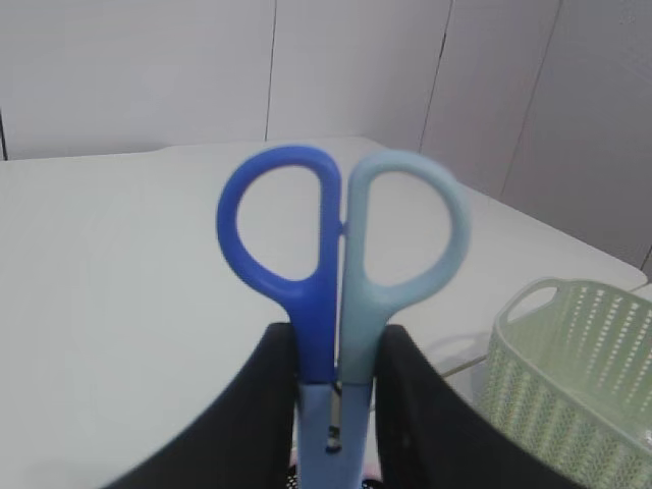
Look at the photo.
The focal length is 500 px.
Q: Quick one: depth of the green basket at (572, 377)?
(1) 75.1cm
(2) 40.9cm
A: (2)
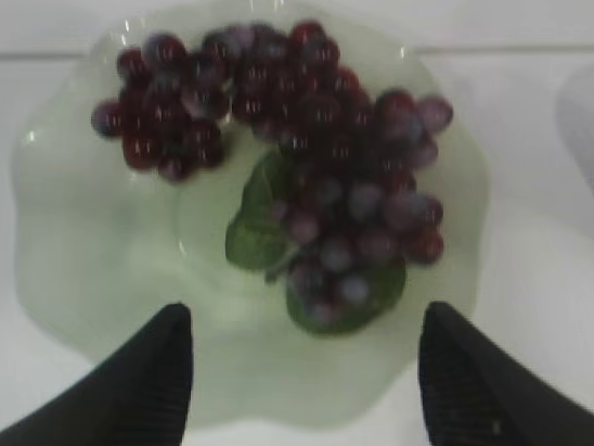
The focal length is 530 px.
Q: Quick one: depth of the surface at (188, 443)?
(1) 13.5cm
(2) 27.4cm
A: (2)
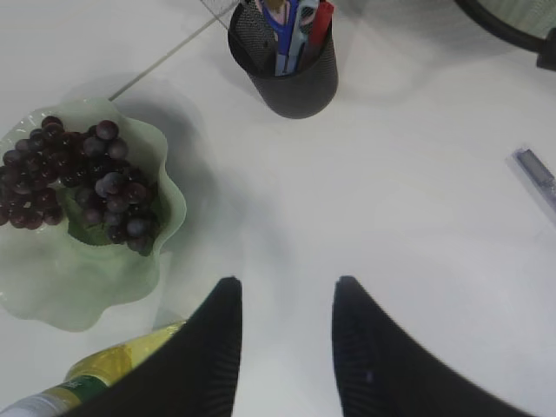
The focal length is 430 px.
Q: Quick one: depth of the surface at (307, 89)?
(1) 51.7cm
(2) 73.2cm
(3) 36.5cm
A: (3)
